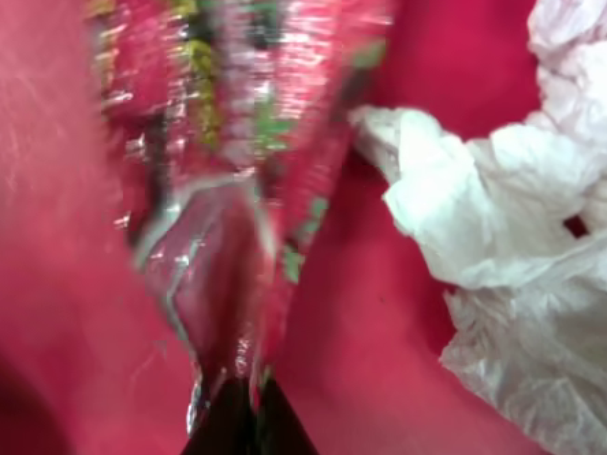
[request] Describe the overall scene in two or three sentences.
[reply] A shiny, blurry piece of what looks like plastic packaging, partly clear and partly patterned in red, green and yellow, hangs over a red surface. A crumpled, thin white item lies to the right. Dark tips poke in at the bottom edge of the view.
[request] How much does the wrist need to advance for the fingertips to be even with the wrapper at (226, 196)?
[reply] 11 millimeters.
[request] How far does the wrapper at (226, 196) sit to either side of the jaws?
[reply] 5 millimeters to the left.
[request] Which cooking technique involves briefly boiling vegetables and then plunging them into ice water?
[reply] The technique is called blanching.
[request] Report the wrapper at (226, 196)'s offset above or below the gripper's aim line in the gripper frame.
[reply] 42 millimeters up.
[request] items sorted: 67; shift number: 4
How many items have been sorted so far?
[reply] So far, 67 items have been sorted.
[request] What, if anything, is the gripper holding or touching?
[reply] A shiny, multicoloured plastic-like wrapper
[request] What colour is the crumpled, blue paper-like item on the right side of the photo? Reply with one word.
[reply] White
